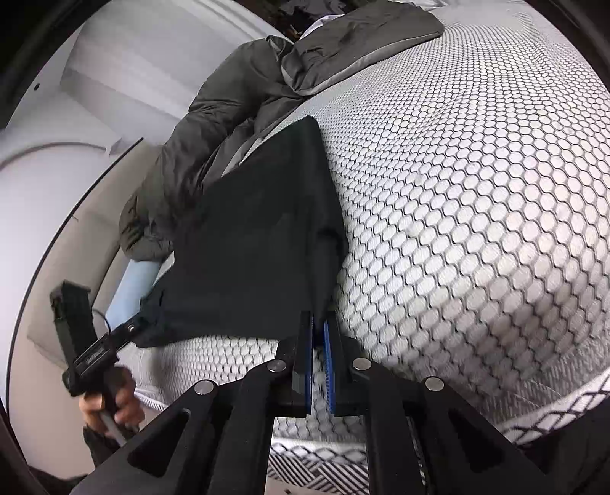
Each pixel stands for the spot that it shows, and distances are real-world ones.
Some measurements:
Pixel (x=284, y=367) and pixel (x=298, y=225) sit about 0.135 m from each other.
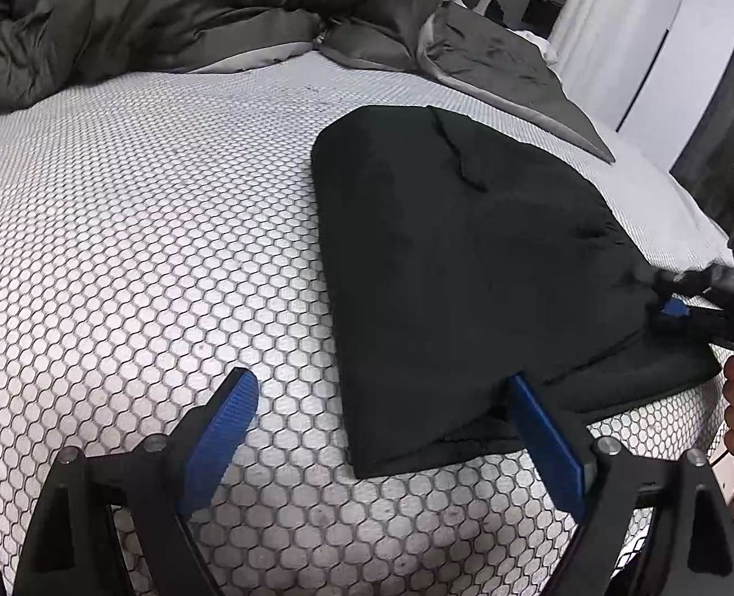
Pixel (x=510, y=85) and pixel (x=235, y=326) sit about 0.831 m from each other.
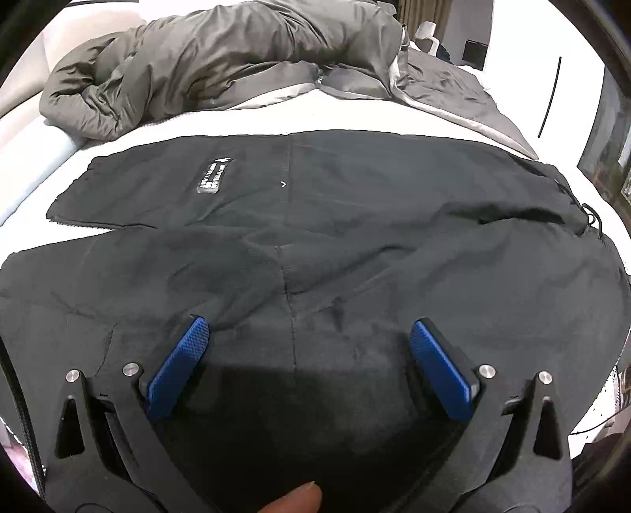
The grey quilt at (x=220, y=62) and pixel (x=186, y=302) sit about 0.566 m from each other.
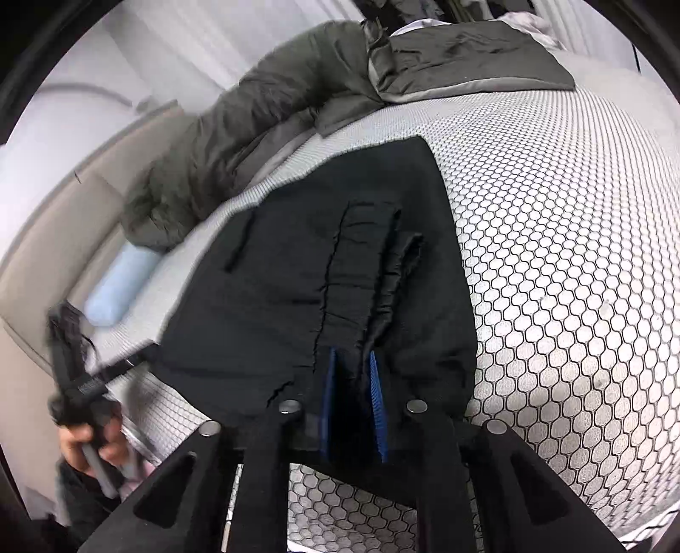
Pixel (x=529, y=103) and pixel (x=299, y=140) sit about 0.654 m from each other.
